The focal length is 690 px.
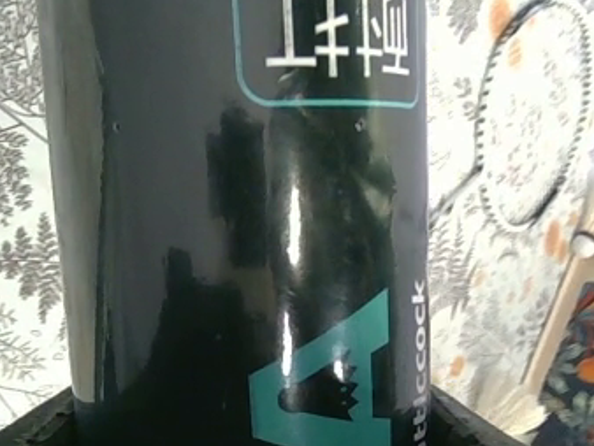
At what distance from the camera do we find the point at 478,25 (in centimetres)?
55.2

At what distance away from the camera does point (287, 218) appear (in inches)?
3.79

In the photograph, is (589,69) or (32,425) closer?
(32,425)

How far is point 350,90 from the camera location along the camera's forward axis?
100 mm

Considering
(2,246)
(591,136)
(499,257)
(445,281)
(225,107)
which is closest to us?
(225,107)

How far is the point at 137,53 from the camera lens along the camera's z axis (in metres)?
0.095

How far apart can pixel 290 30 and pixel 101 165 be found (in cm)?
3.3

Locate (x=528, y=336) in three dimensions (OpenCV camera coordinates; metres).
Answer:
(0.245, 0.121, 0.727)

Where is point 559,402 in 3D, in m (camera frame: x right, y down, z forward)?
(0.277, 0.190, 0.716)

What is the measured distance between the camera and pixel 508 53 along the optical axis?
1.951 ft

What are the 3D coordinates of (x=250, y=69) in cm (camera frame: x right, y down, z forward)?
(-0.6, -2.0, 9.5)

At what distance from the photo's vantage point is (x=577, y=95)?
2.381 ft

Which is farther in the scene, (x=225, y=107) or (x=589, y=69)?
(x=589, y=69)

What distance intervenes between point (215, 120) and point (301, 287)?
26mm

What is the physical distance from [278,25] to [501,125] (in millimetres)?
544

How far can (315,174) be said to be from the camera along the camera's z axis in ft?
0.320

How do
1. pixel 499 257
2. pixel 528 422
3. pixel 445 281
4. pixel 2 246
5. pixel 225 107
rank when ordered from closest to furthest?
pixel 225 107 < pixel 2 246 < pixel 445 281 < pixel 499 257 < pixel 528 422

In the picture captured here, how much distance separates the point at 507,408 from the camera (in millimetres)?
689

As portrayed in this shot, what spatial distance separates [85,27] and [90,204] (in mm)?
25

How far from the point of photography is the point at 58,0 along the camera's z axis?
0.335 ft

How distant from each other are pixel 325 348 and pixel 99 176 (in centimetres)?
4.1

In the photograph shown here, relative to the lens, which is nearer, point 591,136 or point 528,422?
point 528,422

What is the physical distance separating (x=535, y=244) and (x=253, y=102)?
0.658m
